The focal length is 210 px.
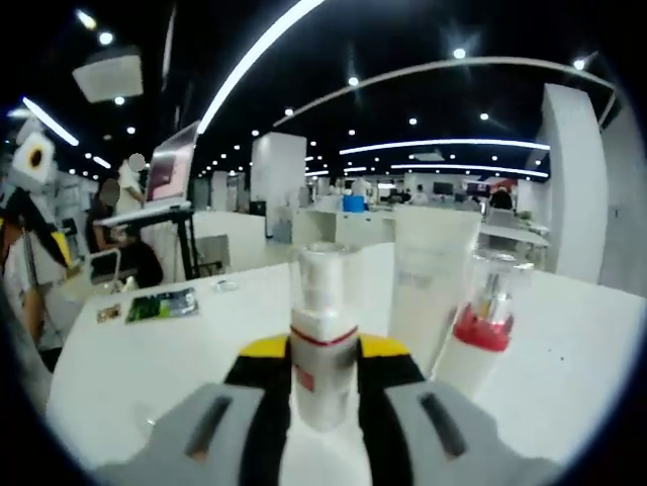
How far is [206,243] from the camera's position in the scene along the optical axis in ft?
5.539

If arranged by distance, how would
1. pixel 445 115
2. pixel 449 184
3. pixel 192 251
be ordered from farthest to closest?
pixel 449 184
pixel 445 115
pixel 192 251

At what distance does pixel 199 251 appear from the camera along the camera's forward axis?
1659 millimetres

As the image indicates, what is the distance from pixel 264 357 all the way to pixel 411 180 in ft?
19.742

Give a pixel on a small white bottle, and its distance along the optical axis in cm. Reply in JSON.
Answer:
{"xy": [321, 343], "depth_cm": 9.2}

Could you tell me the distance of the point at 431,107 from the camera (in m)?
2.910

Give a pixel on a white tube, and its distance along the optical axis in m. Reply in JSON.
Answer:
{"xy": [433, 284], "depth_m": 0.112}

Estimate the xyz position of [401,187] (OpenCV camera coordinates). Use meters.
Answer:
(2.130, -1.465, 5.395)

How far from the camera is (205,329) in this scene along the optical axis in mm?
267

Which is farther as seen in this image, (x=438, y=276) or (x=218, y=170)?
(x=218, y=170)

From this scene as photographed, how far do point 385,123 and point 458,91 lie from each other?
78.36 inches

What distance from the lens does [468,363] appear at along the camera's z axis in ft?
0.257

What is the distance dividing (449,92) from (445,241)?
3702 mm

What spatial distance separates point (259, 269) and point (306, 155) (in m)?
5.289

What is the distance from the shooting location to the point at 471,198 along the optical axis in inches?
145.60

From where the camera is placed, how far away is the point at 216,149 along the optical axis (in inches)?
197.73

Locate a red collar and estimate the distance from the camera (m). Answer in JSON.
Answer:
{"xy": [483, 324], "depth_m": 0.081}

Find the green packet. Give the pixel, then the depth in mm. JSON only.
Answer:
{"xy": [162, 304], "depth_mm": 309}

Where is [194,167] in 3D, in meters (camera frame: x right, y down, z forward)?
(-3.443, -1.965, 4.634)

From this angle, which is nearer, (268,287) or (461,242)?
(461,242)

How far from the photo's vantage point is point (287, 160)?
4.531 m
